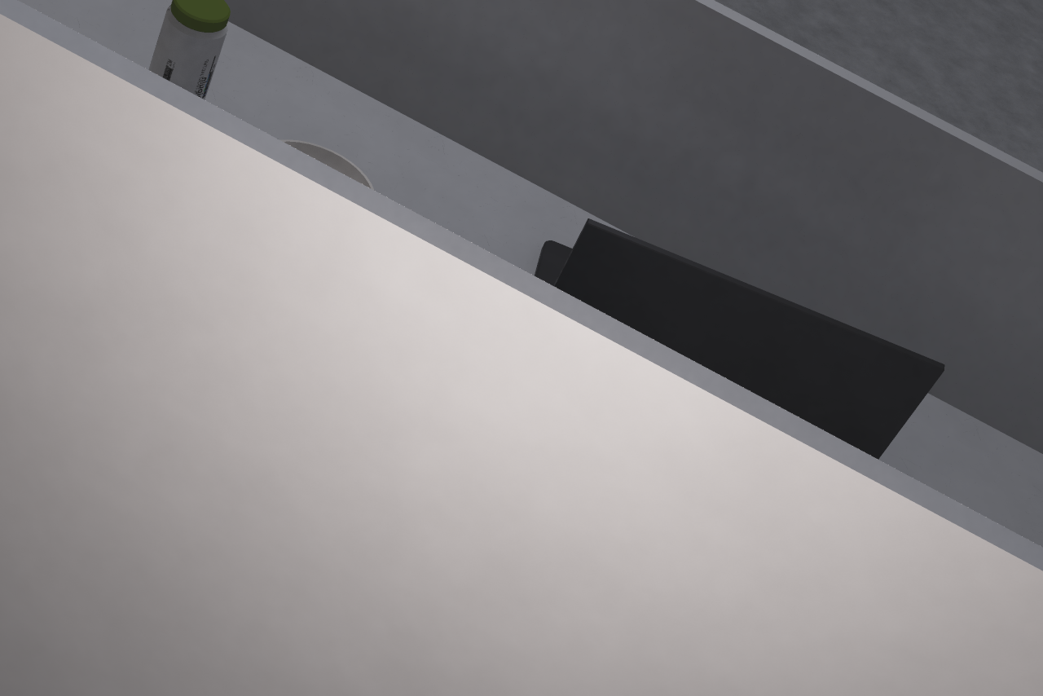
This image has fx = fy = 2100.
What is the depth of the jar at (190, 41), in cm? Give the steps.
Physical span ~ 6.0 cm
Opposite edges: (160, 32), (220, 51)
Span in the image = sqrt((220 - 160)**2 + (51 - 32)**2) = 63 px
Depth = focal length * physical span / span in the image = 2100 * 6.0 / 63 = 200.0 cm
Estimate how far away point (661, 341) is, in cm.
191.4
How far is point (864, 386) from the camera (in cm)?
190.2
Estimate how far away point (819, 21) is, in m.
4.566
